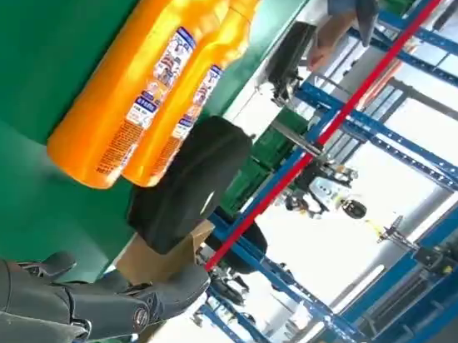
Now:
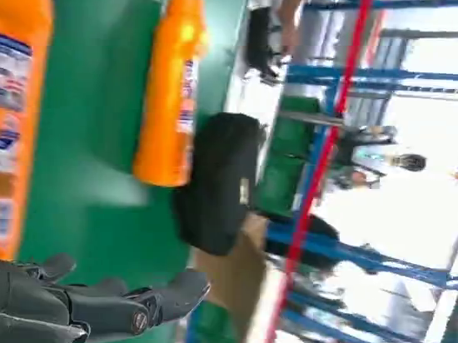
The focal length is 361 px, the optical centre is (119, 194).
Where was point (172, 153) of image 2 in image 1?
[157, 156]
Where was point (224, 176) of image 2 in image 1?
[198, 183]
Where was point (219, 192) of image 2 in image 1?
[184, 199]
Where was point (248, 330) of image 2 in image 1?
[154, 330]
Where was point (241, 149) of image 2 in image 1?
[226, 163]
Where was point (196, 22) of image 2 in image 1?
[243, 27]
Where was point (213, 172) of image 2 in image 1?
[187, 178]
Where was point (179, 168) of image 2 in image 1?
[158, 171]
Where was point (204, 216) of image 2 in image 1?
[160, 214]
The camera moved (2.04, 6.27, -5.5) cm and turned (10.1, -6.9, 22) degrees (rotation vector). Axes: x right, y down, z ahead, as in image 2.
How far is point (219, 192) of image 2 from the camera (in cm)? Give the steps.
Match in image 1: (184, 199)
Lens distortion: small
Corrected for the turn = (184, 199) rotated by (-10.1, 6.9, -22) degrees = (240, 228)
Disparity in y = 228 − 192 = 36 px
Pixels from centre = 228 − 194 = 34 px
Depth = (focal length × move down − pixels from centre × move ahead) ÷ disparity = (361 × 6.27 − 34 × (-5.5)) ÷ 36 = (2263.47 − (-187)) ÷ 36 = 2450.47 ÷ 36 = 68.1 cm
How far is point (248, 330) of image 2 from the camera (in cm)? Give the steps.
Match in image 1: (154, 330)
Lens distortion: small
Corrected for the turn = (154, 330) rotated by (-10.1, 6.9, -22) degrees = (270, 377)
Disparity in y = 377 − 330 = 47 px
Pixels from centre = 377 − 194 = 183 px
Depth = (focal length × move down − pixels from centre × move ahead) ÷ disparity = (361 × 6.27 − 183 × (-5.5)) ÷ 47 = (2263.47 − (-1006.5)) ÷ 47 = 3269.97 ÷ 47 = 69.6 cm
